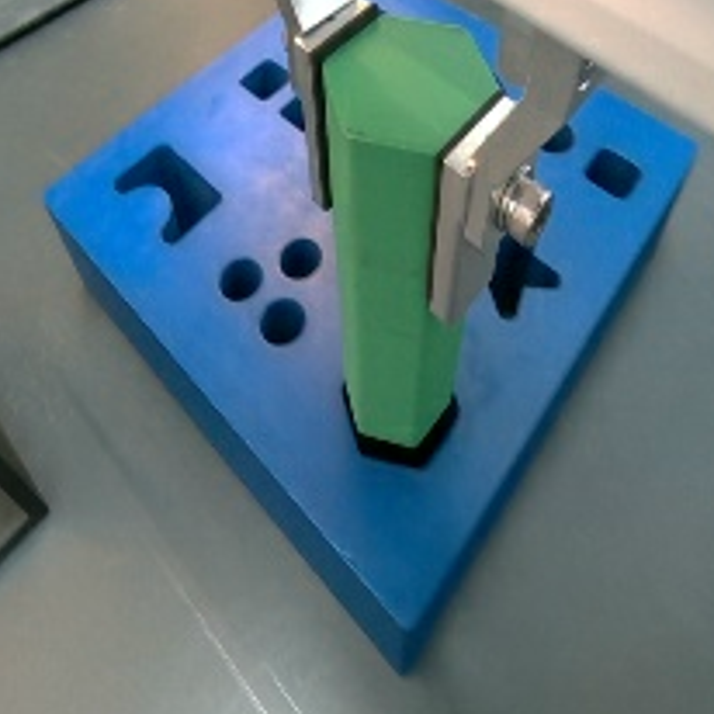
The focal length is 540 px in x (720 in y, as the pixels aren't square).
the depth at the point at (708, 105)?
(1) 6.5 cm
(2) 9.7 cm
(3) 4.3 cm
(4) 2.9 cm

1

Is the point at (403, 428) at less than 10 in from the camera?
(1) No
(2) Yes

2

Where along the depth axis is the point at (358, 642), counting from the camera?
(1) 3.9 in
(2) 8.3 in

2

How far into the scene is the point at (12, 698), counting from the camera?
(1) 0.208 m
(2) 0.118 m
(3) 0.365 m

1

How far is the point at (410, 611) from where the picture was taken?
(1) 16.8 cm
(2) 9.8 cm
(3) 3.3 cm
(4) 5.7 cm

1

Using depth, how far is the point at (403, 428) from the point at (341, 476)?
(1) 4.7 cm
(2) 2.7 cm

2

